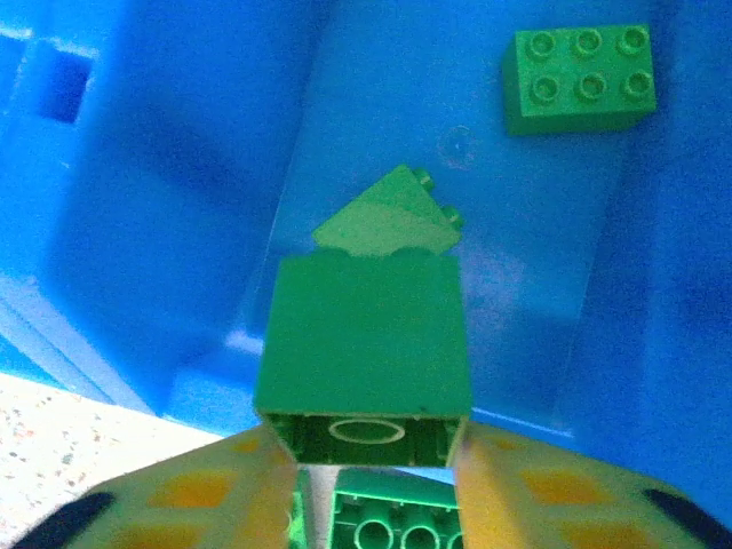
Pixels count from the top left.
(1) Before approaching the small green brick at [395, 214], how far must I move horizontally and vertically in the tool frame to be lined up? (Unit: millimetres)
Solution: right by 7, then up by 26
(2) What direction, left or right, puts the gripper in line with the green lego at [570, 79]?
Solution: right
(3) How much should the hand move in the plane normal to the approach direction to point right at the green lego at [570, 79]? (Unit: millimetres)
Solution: right by 70, then up by 66
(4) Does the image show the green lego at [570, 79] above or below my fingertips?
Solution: above
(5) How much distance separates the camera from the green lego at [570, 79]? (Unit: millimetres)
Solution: 158
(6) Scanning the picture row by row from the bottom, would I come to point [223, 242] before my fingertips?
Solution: no
